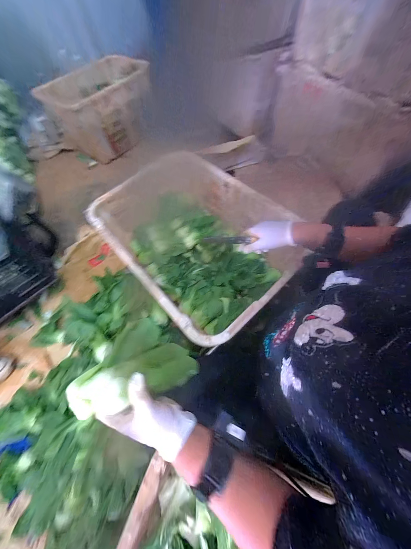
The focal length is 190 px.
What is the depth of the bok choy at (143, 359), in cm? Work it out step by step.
Opposite edges: (67, 404), (189, 350)
Actual size ≈ 22.0 cm
Size in the image = √((189 − 67)² + (404 − 350)²) = 133 px
Depth = focal length × actual size ÷ size in the image = 190 × 22.0 ÷ 133 = 31.4 cm
